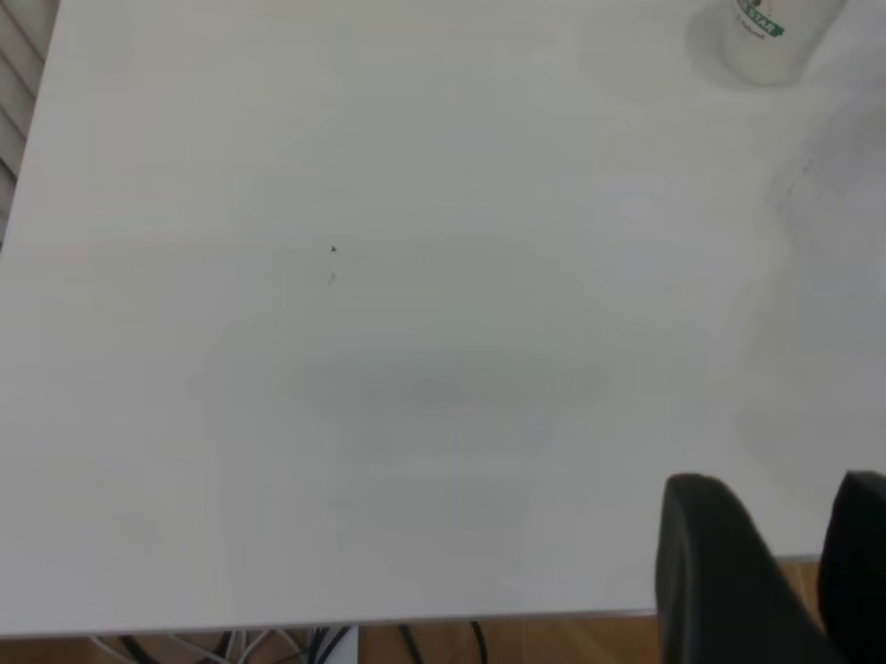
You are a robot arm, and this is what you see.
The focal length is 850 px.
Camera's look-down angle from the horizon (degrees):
63°
